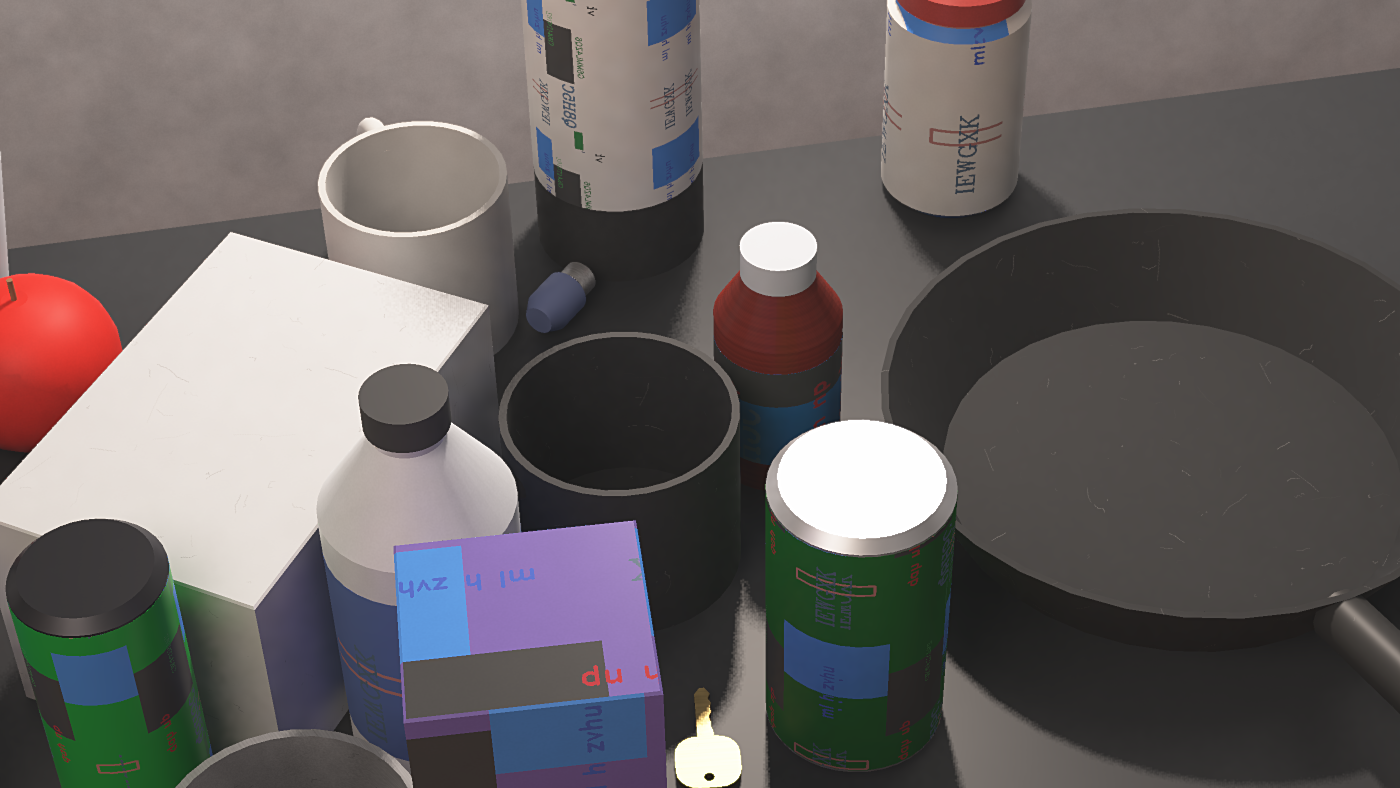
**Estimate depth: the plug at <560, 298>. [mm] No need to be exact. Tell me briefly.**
The depth is 1115 mm.

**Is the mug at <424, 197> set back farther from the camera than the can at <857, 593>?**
yes

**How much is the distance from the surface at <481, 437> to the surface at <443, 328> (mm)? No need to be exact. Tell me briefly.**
Around 58 mm, point to point.

